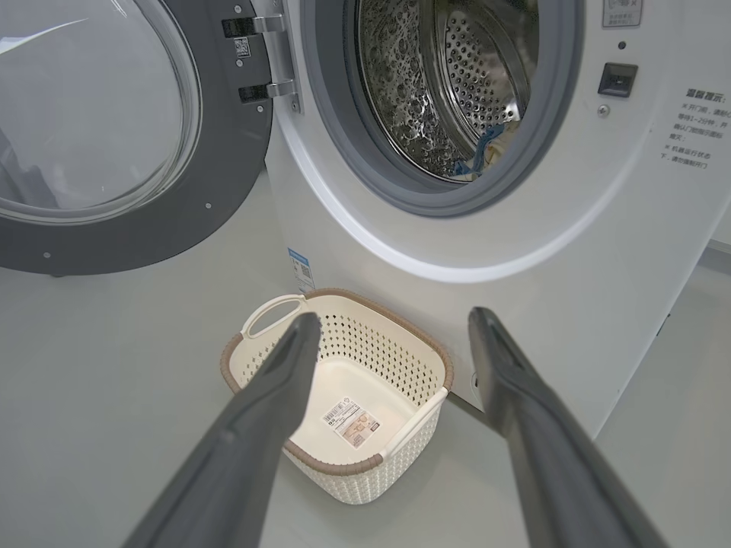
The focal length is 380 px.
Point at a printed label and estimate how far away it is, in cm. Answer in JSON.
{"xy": [351, 421], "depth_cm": 57.1}
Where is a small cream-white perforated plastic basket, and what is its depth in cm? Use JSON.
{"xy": [384, 371], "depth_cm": 61.4}
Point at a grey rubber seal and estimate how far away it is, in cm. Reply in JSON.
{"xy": [429, 196], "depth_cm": 44.6}
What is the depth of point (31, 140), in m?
0.372
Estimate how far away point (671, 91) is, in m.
0.235
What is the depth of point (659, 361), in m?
0.656
